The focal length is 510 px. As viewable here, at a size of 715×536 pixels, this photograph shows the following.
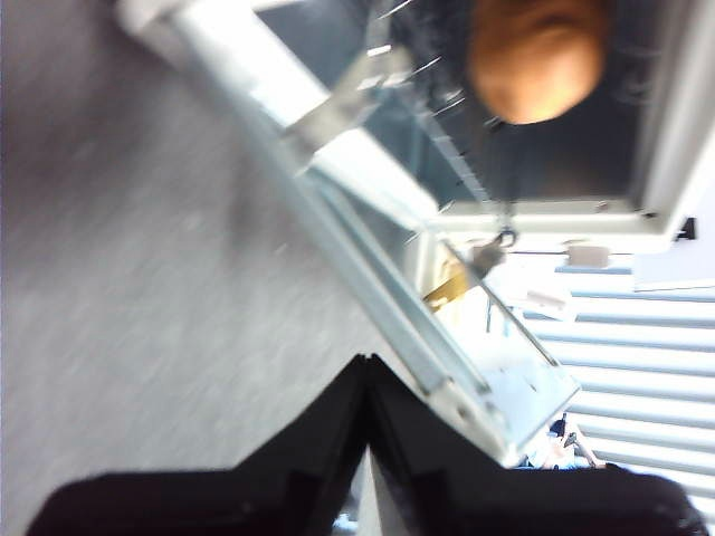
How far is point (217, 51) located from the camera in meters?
0.18

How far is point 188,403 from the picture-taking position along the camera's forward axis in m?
0.23

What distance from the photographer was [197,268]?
235 millimetres

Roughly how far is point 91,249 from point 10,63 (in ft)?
0.21

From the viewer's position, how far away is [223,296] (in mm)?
251

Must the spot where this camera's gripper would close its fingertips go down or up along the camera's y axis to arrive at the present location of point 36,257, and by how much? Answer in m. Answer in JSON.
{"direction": "up", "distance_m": 0.033}

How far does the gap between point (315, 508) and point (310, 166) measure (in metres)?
0.13

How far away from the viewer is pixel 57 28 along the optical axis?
174 millimetres

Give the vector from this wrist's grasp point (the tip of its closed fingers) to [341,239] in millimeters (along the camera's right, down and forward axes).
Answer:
(-9, -39, 34)

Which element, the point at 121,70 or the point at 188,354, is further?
the point at 188,354

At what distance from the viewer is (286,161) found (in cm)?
17.2

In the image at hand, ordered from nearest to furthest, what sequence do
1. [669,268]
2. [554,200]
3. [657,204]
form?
[657,204] < [554,200] < [669,268]

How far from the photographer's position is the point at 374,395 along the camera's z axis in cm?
10.6

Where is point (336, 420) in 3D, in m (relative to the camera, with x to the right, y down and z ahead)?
(-0.005, 0.028, 0.094)

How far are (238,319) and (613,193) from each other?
0.27 metres

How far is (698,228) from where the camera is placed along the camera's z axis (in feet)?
3.85

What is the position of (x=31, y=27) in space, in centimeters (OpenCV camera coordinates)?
(-10.9, -7.9, 16.5)

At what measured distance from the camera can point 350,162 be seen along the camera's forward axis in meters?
0.28

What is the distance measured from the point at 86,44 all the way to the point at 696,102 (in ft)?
0.79

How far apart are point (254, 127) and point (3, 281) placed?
94 millimetres

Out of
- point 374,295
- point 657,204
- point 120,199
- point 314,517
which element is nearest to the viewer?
point 314,517

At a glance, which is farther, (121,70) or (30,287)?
(121,70)

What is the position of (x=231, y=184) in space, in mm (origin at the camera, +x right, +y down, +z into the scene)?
(-67, -42, 255)

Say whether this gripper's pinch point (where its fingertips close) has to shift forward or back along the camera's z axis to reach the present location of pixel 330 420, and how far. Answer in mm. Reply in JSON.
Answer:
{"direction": "back", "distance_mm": 29}

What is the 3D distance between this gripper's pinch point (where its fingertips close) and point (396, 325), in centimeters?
2.8

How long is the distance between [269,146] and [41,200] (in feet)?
0.26

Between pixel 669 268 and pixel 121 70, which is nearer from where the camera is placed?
pixel 121 70
